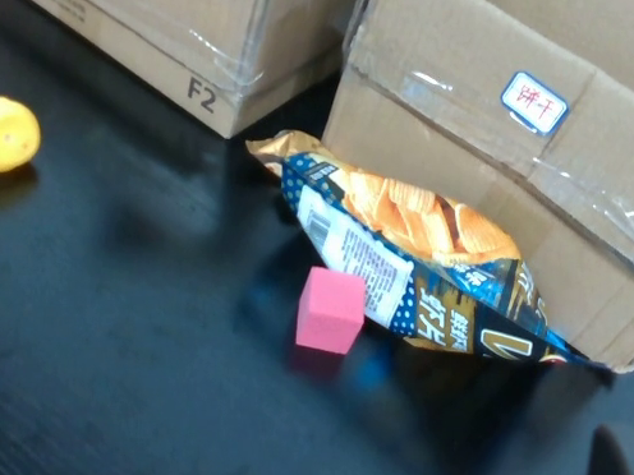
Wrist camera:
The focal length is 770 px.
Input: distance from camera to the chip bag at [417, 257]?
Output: Looks like 47.1 cm.
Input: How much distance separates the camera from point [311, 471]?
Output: About 44.2 cm.
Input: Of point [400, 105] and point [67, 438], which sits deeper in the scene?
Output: Point [400, 105] is the farther one.
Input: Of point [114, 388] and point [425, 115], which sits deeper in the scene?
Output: It would be point [425, 115].
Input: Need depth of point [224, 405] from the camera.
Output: It's 45.5 cm away.
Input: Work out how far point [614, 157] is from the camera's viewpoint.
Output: Depth: 47.2 cm.
